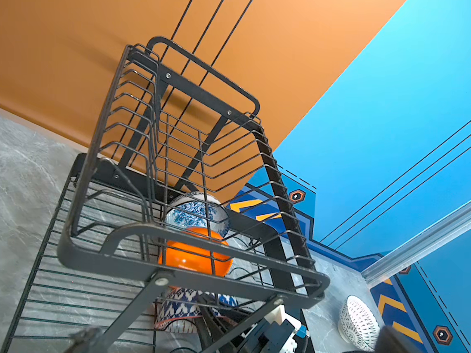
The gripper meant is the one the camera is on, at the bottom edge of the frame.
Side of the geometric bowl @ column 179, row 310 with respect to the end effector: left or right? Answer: left
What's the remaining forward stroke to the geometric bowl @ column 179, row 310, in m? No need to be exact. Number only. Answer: 0.19
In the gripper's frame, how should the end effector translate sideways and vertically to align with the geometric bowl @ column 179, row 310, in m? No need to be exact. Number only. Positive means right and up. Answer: (-0.08, -0.20)
